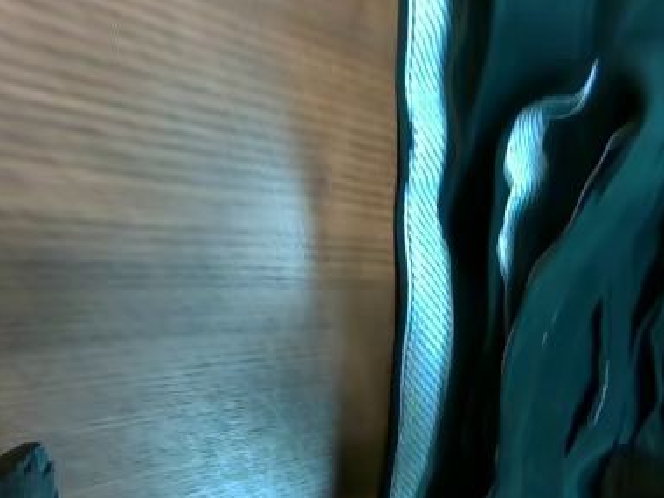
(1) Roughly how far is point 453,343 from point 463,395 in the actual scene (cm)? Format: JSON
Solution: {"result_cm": 2.1}
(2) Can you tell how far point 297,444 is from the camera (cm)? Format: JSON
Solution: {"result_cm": 15.4}
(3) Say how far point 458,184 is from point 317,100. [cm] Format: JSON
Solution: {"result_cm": 6.0}
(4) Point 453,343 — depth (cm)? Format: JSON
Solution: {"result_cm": 18.4}
